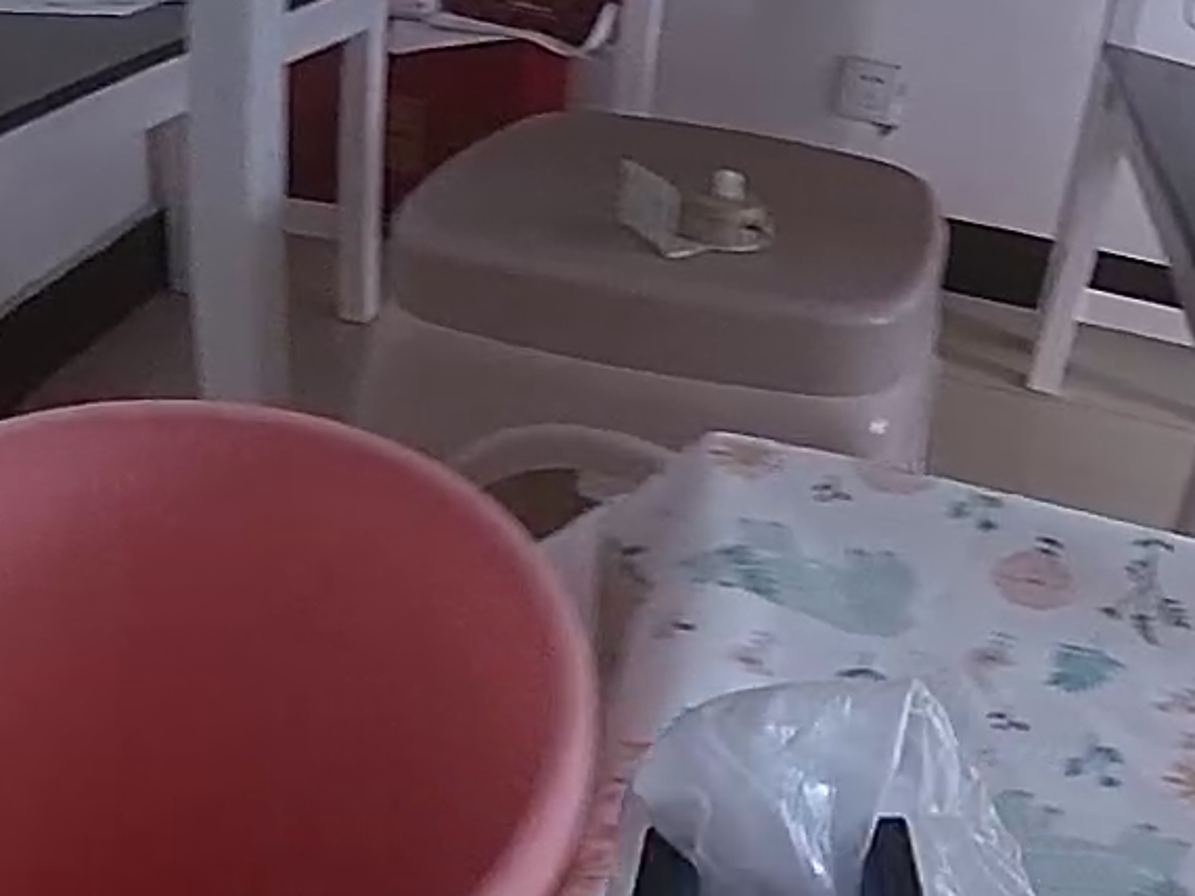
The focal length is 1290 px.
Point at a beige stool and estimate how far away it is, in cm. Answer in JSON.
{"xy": [528, 317], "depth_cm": 58.3}
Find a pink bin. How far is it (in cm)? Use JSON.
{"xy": [224, 675], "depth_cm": 34.0}
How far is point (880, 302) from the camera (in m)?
0.593
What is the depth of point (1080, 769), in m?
0.323
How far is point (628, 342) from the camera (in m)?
0.578
